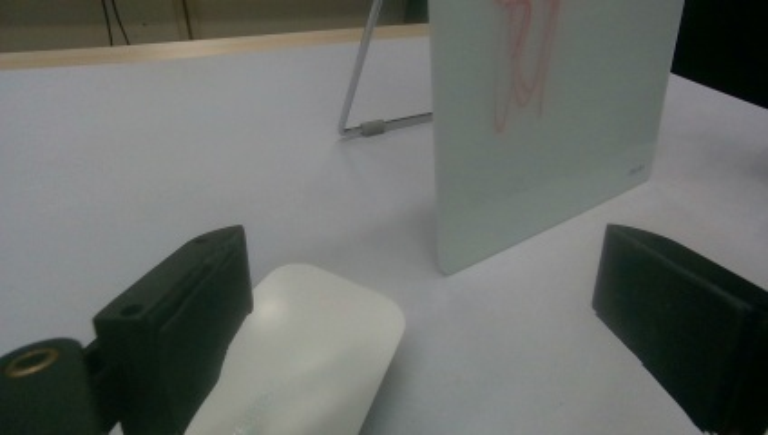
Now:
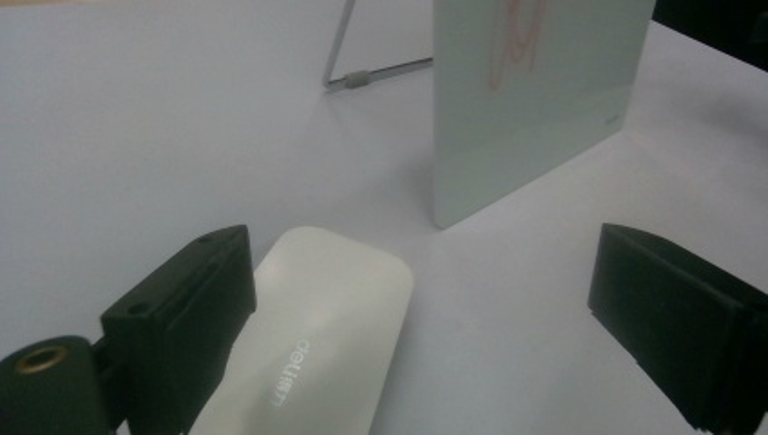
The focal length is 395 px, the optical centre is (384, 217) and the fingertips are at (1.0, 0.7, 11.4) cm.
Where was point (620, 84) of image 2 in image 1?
[642, 133]
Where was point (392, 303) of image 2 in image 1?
[379, 345]
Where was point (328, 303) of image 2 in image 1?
[311, 343]
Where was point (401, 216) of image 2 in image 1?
[403, 260]
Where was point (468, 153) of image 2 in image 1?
[472, 196]
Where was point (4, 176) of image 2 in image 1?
[28, 208]
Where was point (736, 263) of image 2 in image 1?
out of view
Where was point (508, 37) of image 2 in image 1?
[512, 80]
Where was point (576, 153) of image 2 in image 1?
[598, 202]
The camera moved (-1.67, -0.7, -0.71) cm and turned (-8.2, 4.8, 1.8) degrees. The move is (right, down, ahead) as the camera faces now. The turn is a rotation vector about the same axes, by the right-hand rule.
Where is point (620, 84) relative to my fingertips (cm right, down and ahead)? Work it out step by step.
In image 1: (642, 133)
Lens distortion: small
Corrected for the turn = (642, 133) rotated by (8.2, -4.8, -1.8) degrees = (603, 70)
Disparity in x = 603 - 620 = -17 px
Pixels from centre = 603 - 384 = 219 px
Depth = (focal length × move right - pixels from centre × move ahead) / disparity = (395 × (-1.67) - 219 × (-0.71)) / (-17) = (-659.65 - (-155.49)) / (-17) = -504.16 / (-17) = 29.7 cm
Right of the camera ≈ 18.0 cm
Down from the camera ≈ -10.2 cm
From the fingertips = (right, down, depth) - fingertips = (18.0, -10.2, 29.7) - (1.0, 0.7, 11.4) = (17.0, -10.9, 18.3) cm
Between the fingers? no
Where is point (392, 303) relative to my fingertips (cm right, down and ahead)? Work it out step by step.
In image 1: (379, 345)
Lens distortion: small
Corrected for the turn = (379, 345) rotated by (8.2, -4.8, -1.8) degrees = (350, 286)
Disparity in x = 350 - 392 = -42 px
Pixels from centre = 350 - 384 = -34 px
Depth = (focal length × move right - pixels from centre × move ahead) / disparity = (395 × (-1.67) - (-34) × (-0.71)) / (-42) = (-659.65 - 24.14) / (-42) = -683.79 / (-42) = 16.3 cm
Right of the camera = (x - centre x) × depth / focal length = (392 - 384) × 16.3 / 395 = 0.3 cm
Down from the camera = (y - centre y) × depth / focal length = (303 - 217) × 16.3 / 395 = 3.5 cm
From the fingertips = (right, down, depth) - fingertips = (0.3, 3.5, 16.3) - (1.0, 0.7, 11.4) = (-0.7, 2.8, 4.9) cm
Between the fingers? no
